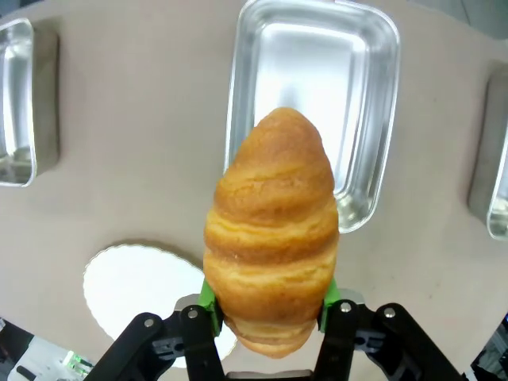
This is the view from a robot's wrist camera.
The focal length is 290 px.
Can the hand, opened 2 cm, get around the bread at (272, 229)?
no
